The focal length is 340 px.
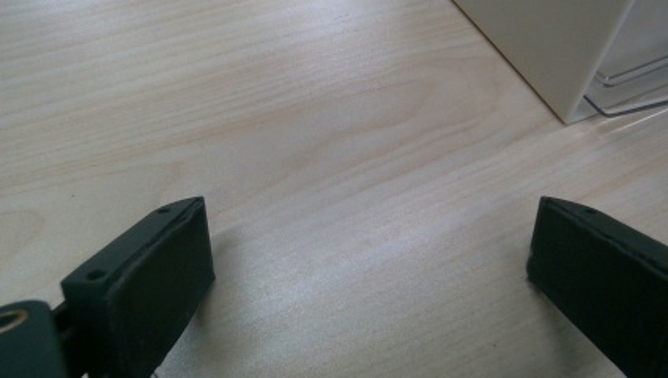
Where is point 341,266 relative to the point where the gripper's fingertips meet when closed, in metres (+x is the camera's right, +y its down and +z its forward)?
(-0.007, 0.022, 0.015)

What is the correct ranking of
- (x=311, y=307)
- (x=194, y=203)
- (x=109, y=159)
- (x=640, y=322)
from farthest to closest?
(x=109, y=159)
(x=311, y=307)
(x=194, y=203)
(x=640, y=322)

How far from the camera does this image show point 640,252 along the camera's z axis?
2.67 inches

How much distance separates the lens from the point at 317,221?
0.453ft

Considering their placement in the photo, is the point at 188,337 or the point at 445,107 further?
the point at 445,107

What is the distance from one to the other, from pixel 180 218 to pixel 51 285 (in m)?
0.09

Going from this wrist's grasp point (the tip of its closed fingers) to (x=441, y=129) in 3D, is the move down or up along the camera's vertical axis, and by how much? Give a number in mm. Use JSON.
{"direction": "up", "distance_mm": 35}

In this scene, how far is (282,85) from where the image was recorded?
6.89 inches

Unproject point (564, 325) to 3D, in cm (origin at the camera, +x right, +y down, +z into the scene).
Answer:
(7.0, 4.1, 10.3)

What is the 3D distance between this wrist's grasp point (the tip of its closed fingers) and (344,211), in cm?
2.7

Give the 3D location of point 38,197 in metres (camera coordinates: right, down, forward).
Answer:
(-0.129, 0.004, 0.148)

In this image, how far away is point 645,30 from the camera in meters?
0.13

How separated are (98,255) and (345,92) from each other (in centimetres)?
13.3

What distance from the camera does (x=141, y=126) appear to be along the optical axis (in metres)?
0.17

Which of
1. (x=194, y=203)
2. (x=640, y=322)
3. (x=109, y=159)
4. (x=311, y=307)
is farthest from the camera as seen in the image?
(x=109, y=159)

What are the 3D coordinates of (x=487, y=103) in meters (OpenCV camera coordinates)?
(0.075, -0.042, 0.166)

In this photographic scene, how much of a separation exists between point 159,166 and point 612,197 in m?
0.19

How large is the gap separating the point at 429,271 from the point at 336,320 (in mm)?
39

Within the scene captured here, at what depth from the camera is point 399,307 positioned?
12.1 cm

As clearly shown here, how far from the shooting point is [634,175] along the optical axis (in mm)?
145

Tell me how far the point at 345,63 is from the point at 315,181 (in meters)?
0.07

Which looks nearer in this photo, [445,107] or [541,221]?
[541,221]

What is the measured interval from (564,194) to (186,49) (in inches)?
7.97

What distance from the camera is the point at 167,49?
19.2 cm

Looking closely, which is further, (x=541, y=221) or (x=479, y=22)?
(x=479, y=22)

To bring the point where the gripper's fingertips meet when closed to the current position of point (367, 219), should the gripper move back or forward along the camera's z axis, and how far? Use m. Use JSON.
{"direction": "forward", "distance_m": 0.024}

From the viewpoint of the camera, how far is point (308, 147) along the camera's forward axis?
15.6 cm
